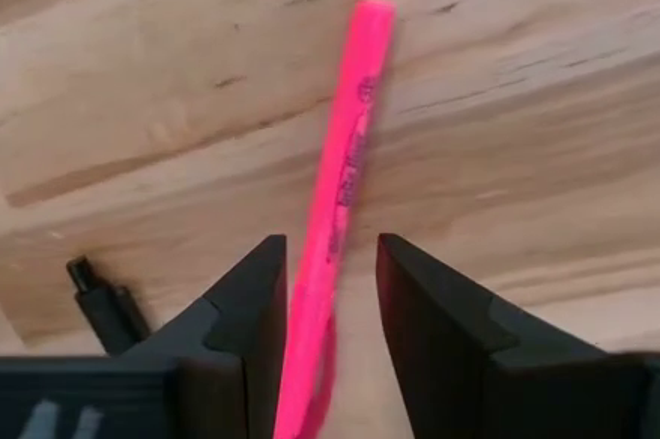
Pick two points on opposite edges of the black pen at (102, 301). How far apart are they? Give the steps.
Actual size ≈ 1.4 cm
Edges: (84, 313), (127, 288)
Apparent size = √((127 − 84)² + (313 − 288)²) = 50 px
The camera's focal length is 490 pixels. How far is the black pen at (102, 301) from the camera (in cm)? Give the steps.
Distance = focal length × actual size ÷ apparent size = 490 × 1.4 ÷ 50 = 13.7 cm
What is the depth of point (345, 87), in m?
0.117
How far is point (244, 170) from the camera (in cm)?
13.1
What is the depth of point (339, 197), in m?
0.123
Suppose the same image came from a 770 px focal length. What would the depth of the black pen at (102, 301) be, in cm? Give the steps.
Distance = focal length × actual size ÷ apparent size = 770 × 1.4 ÷ 50 = 21.6 cm
